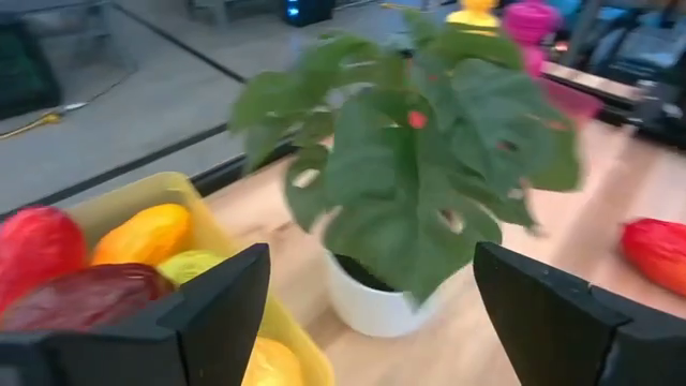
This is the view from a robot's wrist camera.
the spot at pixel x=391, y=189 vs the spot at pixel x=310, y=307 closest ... The spot at pixel x=391, y=189
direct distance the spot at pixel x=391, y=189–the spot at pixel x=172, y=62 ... 321.8 centimetres
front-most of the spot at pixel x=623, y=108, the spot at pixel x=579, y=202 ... The spot at pixel x=579, y=202
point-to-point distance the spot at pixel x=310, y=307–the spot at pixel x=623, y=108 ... 60.8 centimetres
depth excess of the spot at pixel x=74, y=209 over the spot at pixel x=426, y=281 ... 12.4 centimetres
